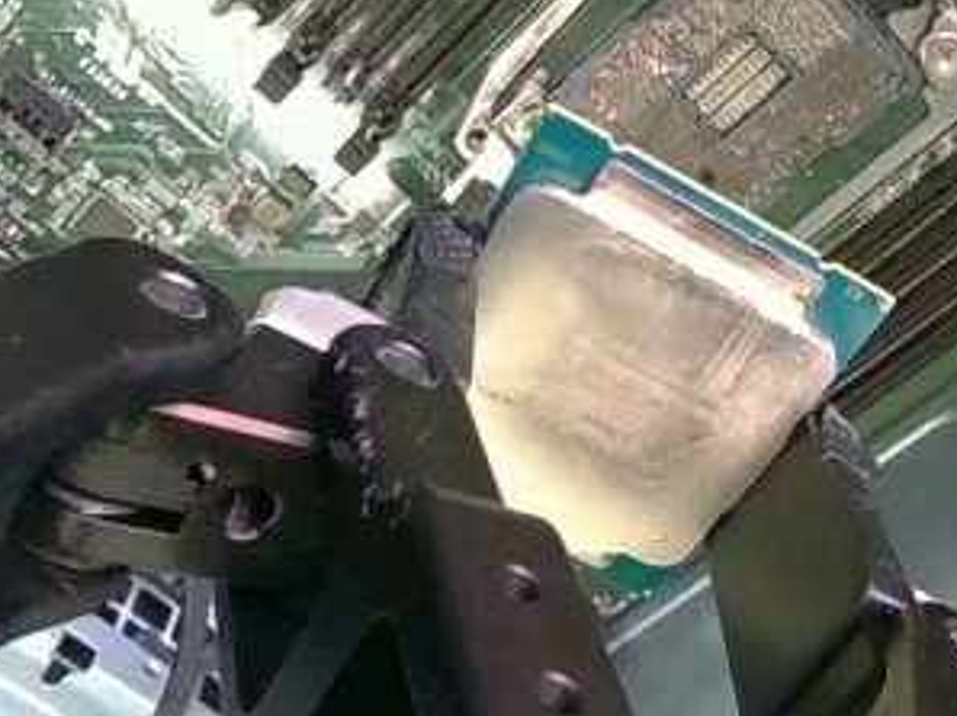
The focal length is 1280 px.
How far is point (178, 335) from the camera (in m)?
0.100
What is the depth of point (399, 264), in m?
0.145
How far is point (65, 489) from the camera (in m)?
0.099
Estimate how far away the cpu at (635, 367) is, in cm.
14.9
